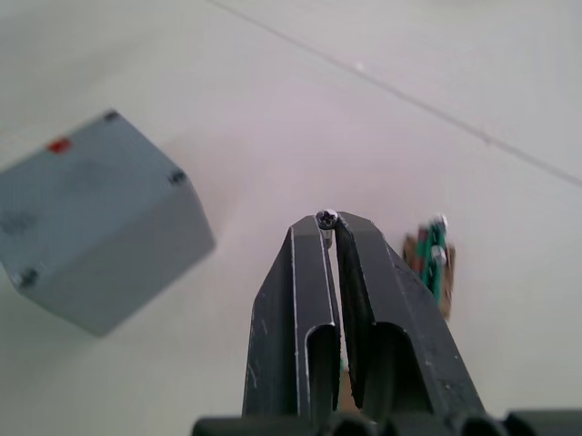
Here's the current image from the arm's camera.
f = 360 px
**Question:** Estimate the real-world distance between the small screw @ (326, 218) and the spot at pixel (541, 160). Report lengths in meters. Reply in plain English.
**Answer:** approx 0.195 m

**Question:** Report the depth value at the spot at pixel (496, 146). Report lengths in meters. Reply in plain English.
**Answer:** The camera is 0.228 m from the spot at pixel (496, 146).

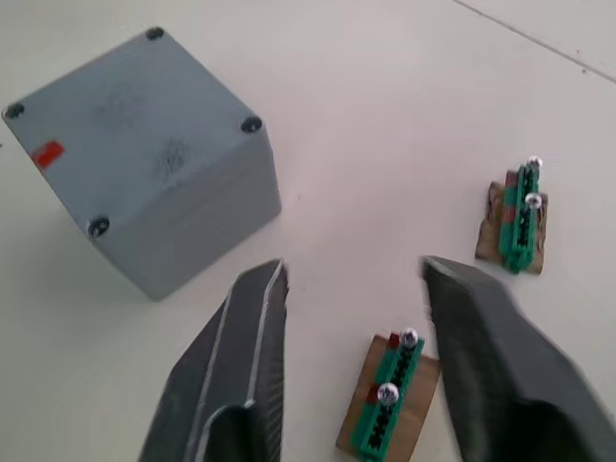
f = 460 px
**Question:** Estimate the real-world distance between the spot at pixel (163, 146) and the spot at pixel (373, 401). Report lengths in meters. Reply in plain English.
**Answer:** approx 0.117 m

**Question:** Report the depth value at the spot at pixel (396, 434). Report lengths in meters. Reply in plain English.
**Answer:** The camera is 0.156 m from the spot at pixel (396, 434).

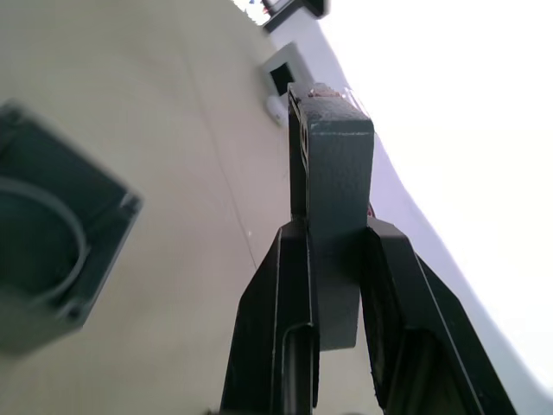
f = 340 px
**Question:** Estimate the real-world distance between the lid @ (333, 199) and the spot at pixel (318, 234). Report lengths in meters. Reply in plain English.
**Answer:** approx 0.010 m

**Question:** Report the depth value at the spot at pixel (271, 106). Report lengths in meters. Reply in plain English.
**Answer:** The camera is 0.576 m from the spot at pixel (271, 106).

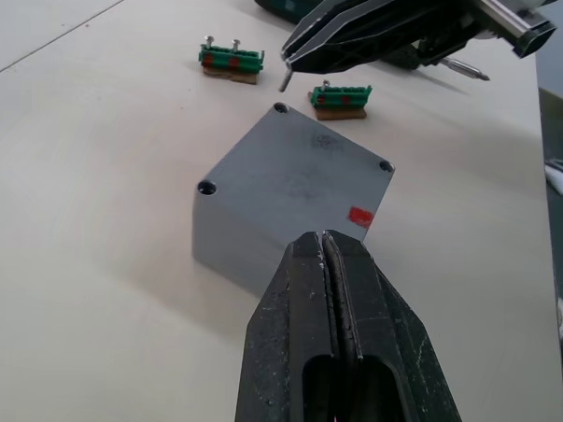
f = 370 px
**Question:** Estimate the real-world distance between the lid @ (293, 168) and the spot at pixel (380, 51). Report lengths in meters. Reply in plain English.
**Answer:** approx 0.064 m

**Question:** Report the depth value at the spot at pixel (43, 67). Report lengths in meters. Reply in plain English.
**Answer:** The camera is 0.238 m from the spot at pixel (43, 67).

